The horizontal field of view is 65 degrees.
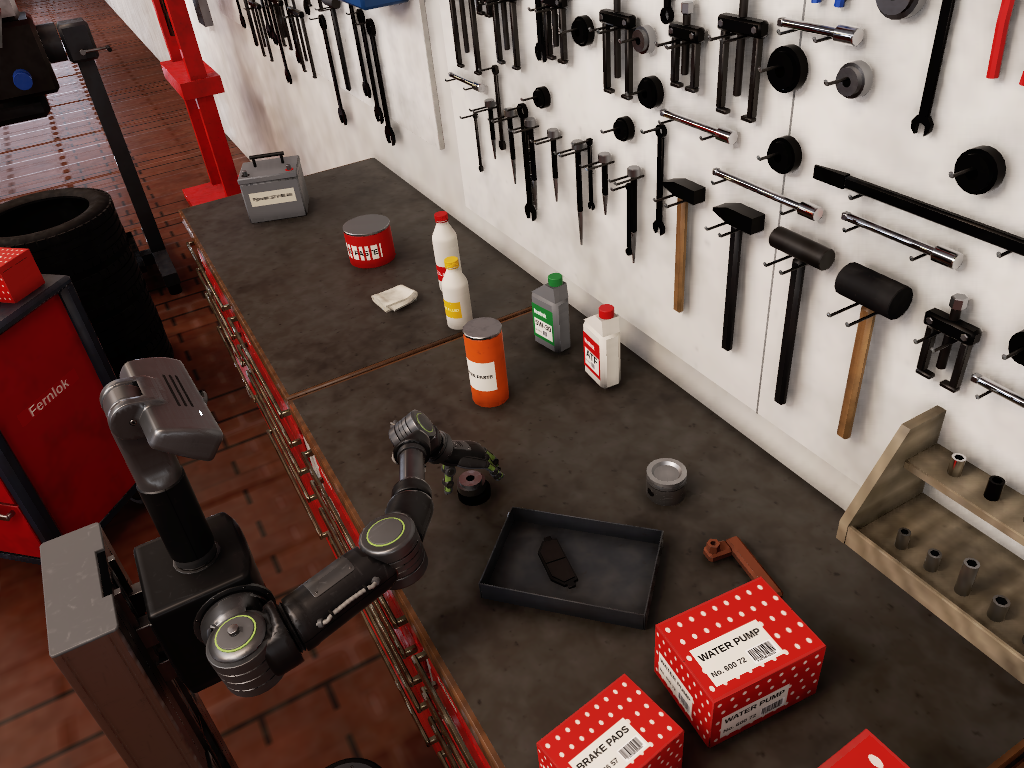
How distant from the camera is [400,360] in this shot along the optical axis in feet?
6.93

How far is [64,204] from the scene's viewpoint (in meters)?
3.66

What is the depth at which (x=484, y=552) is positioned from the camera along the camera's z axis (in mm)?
1542

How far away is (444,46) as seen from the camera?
2392mm

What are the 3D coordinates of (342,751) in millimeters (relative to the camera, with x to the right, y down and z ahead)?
(-466, 1011, 2197)

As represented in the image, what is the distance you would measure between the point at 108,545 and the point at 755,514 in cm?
114.3

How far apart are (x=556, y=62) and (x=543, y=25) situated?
0.09m

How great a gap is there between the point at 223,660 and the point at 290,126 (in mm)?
4043

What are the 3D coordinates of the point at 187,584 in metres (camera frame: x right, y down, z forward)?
(-0.469, 0.290, 1.154)

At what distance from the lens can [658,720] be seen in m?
1.13

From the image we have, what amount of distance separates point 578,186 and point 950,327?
3.228 ft

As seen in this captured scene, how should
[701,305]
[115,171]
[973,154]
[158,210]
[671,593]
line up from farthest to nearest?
[115,171] → [158,210] → [701,305] → [671,593] → [973,154]

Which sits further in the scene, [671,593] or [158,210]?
[158,210]

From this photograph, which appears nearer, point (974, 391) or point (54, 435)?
point (974, 391)

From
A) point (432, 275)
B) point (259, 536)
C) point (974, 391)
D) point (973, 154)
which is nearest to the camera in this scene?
point (973, 154)

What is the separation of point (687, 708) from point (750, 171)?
2.981 ft

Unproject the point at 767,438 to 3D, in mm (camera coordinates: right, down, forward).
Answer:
(538, 115, 1683)

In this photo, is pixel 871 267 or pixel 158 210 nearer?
pixel 871 267

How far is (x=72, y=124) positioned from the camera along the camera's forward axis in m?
7.46

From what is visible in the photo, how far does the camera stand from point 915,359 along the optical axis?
124.6 centimetres

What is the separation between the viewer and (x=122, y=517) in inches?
119.71

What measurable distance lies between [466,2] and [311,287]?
3.105 feet

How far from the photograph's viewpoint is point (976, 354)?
1148 millimetres
